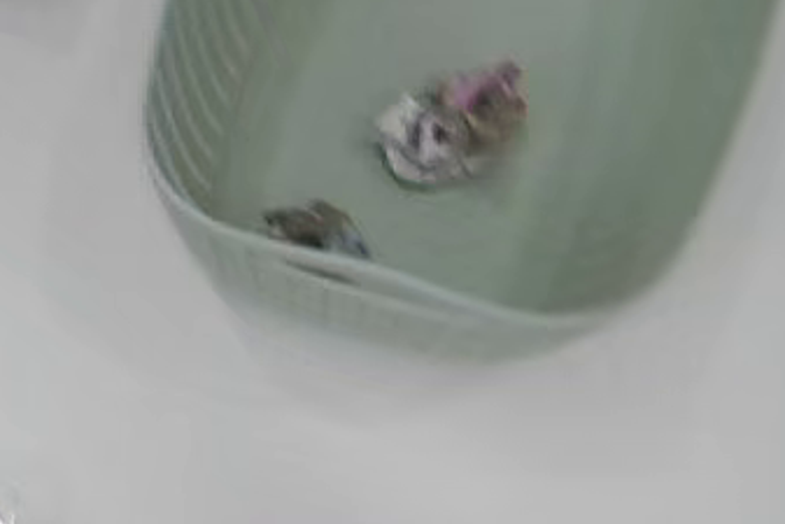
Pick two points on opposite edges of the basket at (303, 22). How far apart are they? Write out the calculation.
Real size ≈ 15.3 cm
Opposite edges: (147, 136), (727, 136)
Size in the image = 727 − 147 = 580 px
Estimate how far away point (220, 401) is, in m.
0.38
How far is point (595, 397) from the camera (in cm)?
37.5
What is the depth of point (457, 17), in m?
0.40
